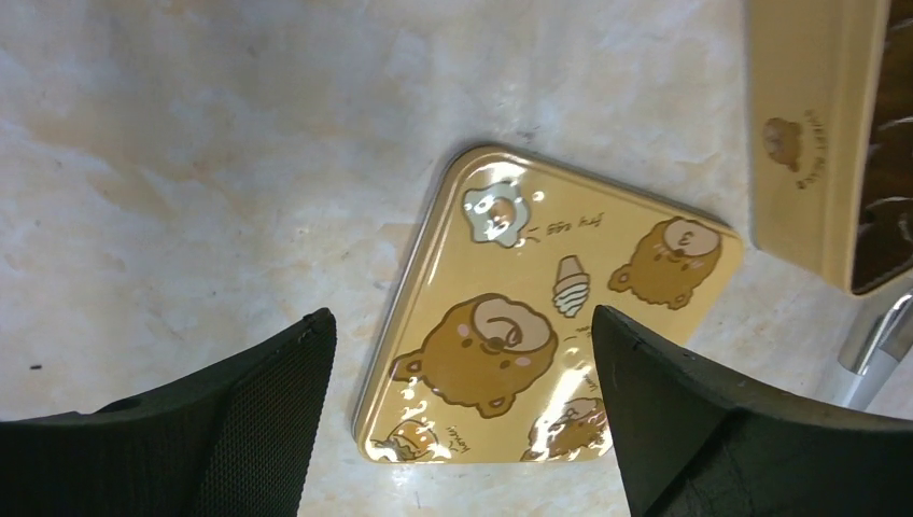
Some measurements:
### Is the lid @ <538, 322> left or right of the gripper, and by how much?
Right: 39 millimeters

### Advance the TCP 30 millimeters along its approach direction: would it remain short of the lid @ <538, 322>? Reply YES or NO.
YES

